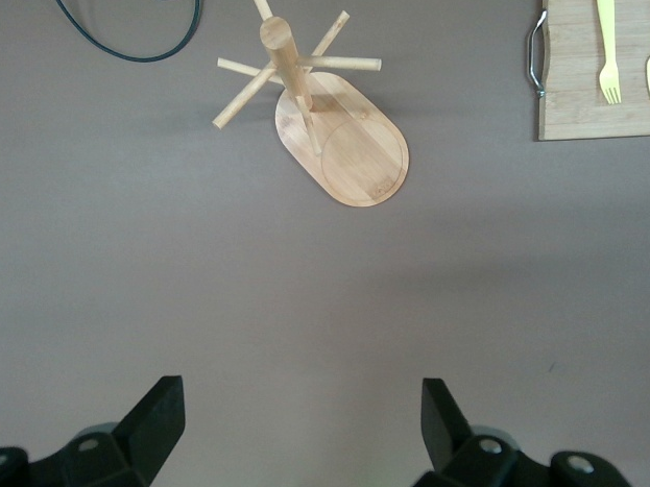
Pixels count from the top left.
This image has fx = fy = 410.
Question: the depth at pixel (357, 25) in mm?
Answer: 582 millimetres.

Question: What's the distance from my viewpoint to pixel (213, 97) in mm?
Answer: Around 602 millimetres.

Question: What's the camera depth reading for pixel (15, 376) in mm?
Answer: Roughly 670 millimetres from the viewpoint.

